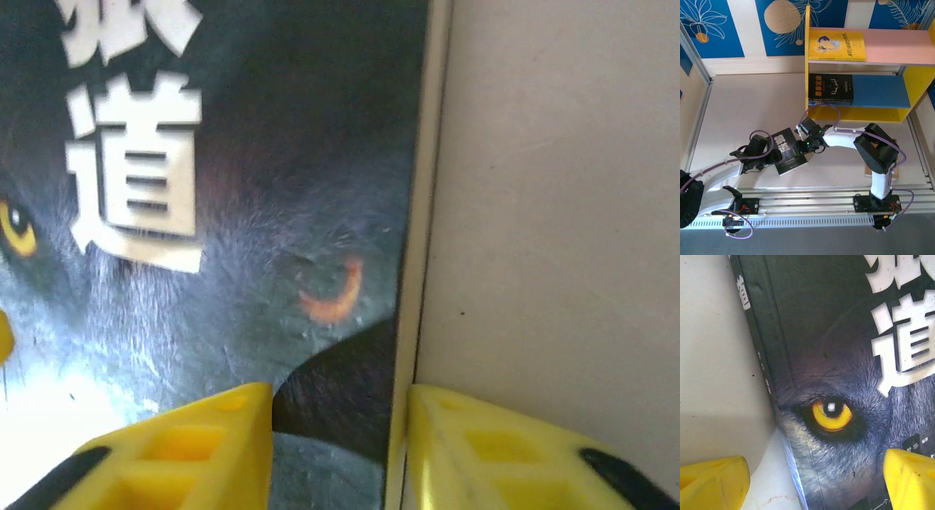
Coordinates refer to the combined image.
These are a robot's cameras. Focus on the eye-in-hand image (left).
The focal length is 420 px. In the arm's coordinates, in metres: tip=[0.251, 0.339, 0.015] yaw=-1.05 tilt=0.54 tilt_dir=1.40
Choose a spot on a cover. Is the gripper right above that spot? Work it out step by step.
Cover: pixel (265, 159)
Spot straight below the gripper: (343, 404)
Offset right in the image ≈ -0.014 m
Offset up in the image ≈ 0.054 m
Image right, in the arm's axes = (cos(yaw), sin(yaw)) = (cos(-1.05), sin(-1.05)) = (0.498, -0.867)
Image up, in the arm's axes = (-sin(yaw), cos(yaw)) = (0.867, 0.498)
Move = offset right · image right + offset up · image up = -0.014 · (0.498, -0.867) + 0.054 · (0.867, 0.498) = (0.040, 0.039) m
New position = tip + move = (0.251, 0.339) + (0.040, 0.039) = (0.291, 0.378) m
Distance to move = √(0.040² + 0.039²) = 0.056 m
Lined up (within 0.02 m)? 0.056 ≥ 0.02, so no
